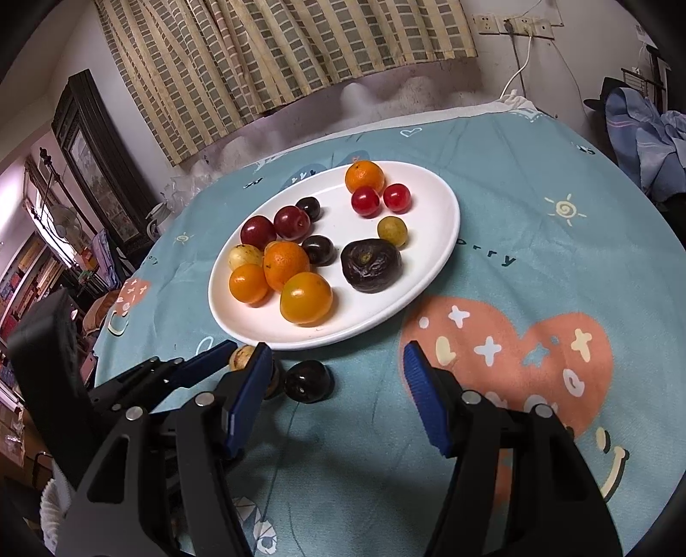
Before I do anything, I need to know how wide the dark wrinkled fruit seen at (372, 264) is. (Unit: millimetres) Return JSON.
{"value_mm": 46}
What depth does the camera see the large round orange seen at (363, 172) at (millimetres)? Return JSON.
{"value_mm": 275}
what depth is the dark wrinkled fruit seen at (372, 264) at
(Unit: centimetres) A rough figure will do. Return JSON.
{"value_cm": 19}
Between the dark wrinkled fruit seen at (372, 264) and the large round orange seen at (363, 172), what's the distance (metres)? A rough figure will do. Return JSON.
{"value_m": 0.13}
